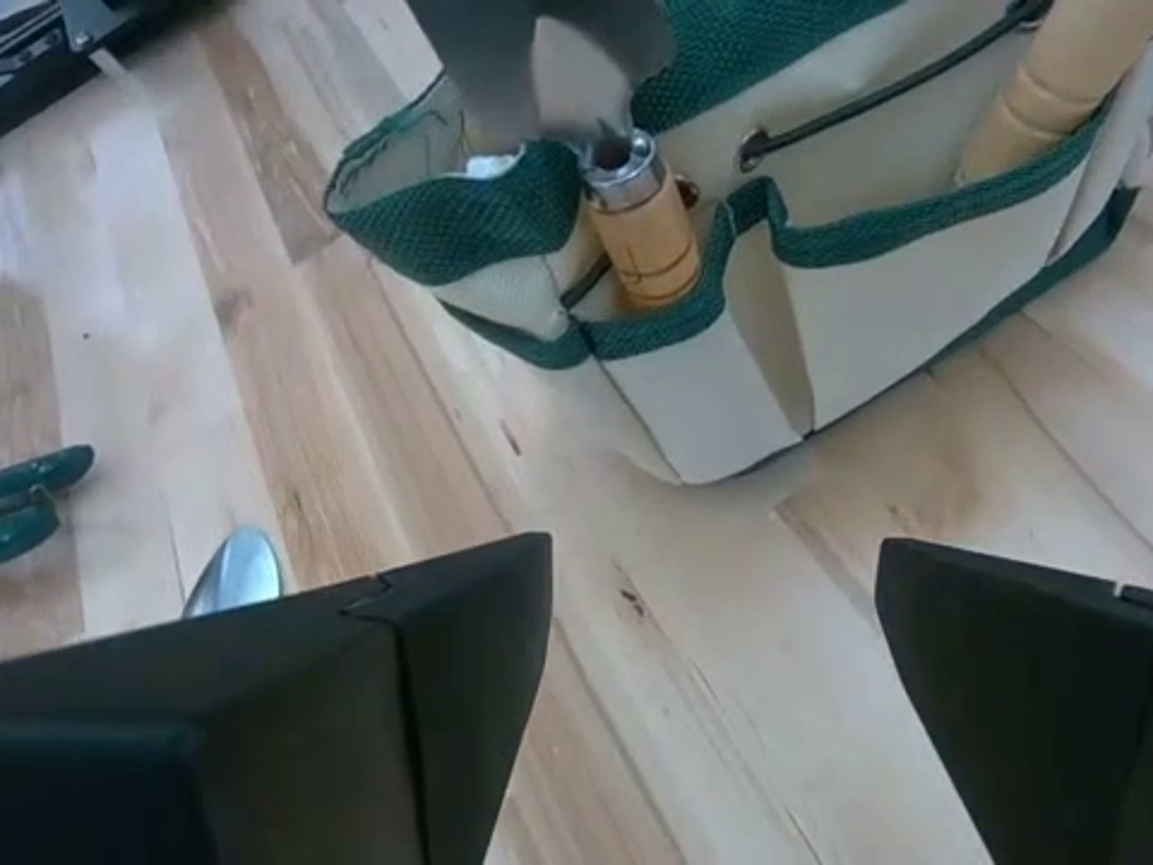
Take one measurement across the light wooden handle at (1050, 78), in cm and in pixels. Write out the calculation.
Actual size: about 1.8 cm
Endpoints: (1024, 60), (1093, 108)
Size in the image = sqrt((1093 - 1024)^2 + (108 - 60)^2) = 84 px
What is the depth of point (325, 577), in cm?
27.8
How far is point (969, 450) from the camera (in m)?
0.23
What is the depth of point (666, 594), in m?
0.24
